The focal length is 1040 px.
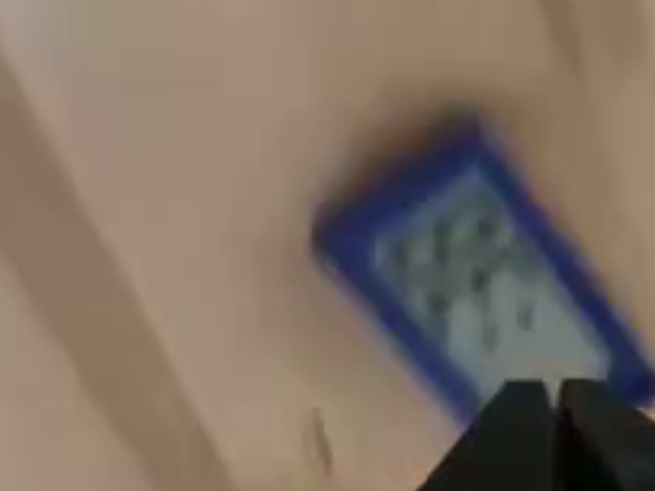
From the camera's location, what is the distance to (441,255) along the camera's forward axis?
181 mm

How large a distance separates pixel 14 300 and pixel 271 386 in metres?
0.048

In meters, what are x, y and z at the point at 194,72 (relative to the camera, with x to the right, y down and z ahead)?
(-0.022, -0.029, 0.181)

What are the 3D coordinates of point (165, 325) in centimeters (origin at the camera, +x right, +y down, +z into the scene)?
(-2.9, 1.5, 19.7)

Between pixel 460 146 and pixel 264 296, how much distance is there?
0.045m

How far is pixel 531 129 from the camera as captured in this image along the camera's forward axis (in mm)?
183

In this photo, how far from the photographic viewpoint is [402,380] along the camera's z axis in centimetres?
20.1

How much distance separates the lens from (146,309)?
0.644ft

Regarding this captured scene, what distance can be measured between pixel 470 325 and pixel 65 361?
0.244 ft

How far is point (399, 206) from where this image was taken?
0.600ft

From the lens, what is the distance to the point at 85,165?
187mm

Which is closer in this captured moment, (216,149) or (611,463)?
(611,463)

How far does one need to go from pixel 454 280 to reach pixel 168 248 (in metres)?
0.051

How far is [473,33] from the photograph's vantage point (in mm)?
177

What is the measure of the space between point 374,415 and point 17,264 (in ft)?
0.230

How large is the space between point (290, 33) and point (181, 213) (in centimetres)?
3.7

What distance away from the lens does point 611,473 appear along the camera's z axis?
8.0 centimetres

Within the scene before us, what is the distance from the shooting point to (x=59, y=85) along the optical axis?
182mm

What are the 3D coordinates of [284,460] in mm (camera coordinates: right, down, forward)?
(-8, 42, 207)

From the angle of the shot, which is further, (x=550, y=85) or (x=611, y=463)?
(x=550, y=85)
